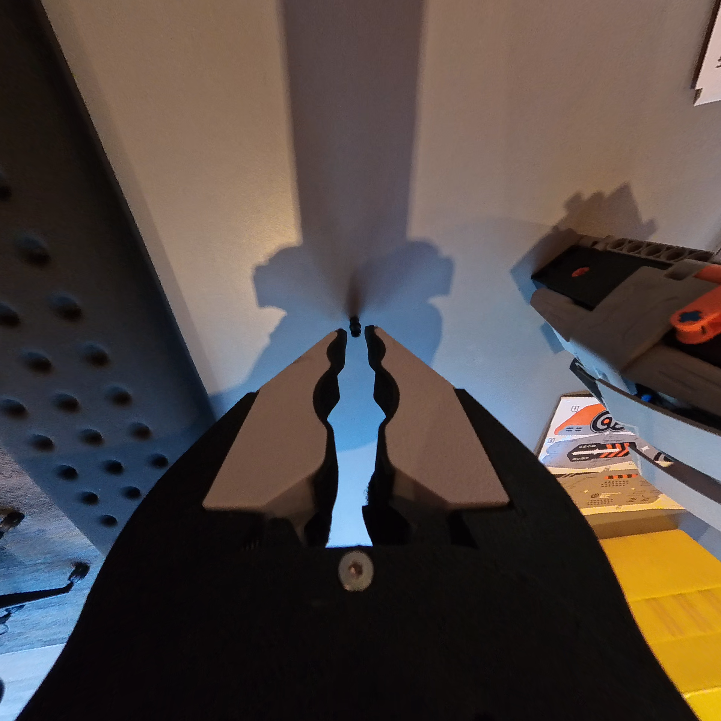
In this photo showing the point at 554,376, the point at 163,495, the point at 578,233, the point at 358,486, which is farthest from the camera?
the point at 358,486

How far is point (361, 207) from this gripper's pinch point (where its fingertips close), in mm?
58

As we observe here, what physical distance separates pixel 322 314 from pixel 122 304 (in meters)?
0.084

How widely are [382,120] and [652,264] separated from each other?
0.115m

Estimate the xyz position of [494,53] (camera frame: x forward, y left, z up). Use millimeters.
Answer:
(112, -49, 113)

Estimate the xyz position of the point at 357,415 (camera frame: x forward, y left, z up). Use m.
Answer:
(0.190, 0.002, -0.034)

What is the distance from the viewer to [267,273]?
0.466 feet

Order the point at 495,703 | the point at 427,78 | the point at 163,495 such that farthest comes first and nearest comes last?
the point at 427,78, the point at 163,495, the point at 495,703

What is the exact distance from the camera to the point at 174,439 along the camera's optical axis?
15.8cm

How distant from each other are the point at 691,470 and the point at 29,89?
0.239 meters

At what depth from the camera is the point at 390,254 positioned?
0.470ft

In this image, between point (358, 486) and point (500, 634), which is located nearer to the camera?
point (500, 634)

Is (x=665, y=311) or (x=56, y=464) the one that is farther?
(x=56, y=464)

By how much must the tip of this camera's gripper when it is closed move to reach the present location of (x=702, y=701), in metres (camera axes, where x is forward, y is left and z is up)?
(0.134, -0.326, -0.337)

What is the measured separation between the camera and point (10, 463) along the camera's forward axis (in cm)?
102.7

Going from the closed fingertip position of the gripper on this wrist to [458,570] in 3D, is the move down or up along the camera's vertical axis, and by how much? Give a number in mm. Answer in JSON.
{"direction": "down", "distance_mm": 48}

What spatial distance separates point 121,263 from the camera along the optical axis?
0.395 ft

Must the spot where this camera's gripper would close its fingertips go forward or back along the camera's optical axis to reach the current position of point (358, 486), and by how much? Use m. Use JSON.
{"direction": "forward", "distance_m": 0.069}

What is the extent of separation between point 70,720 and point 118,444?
0.147m

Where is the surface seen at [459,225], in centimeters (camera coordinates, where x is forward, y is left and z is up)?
(14.0, -4.6, 6.3)

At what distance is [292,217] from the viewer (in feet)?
0.431

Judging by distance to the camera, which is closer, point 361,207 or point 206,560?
point 206,560

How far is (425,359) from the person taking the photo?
17.4 cm

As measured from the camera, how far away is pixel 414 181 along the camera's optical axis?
130mm

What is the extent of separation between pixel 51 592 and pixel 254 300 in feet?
6.368

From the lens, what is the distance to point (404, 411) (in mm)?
88

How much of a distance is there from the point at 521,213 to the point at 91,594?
18.4 cm
